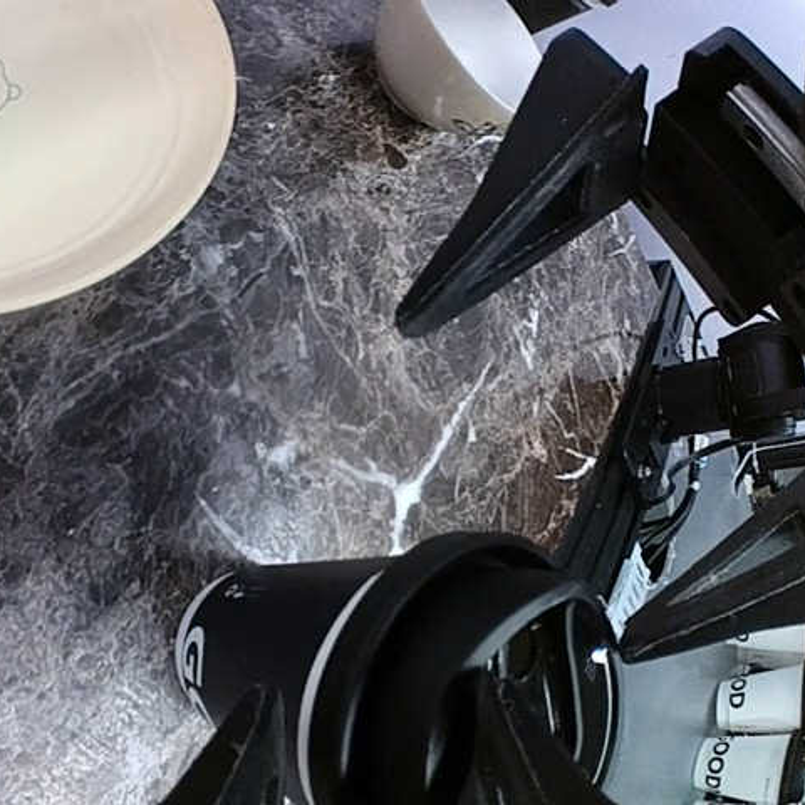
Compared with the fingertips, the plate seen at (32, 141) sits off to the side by 12 cm left.
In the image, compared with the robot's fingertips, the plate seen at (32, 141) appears higher.
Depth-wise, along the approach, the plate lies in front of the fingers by 12 cm.
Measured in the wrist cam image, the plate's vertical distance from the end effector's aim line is 10 cm up.
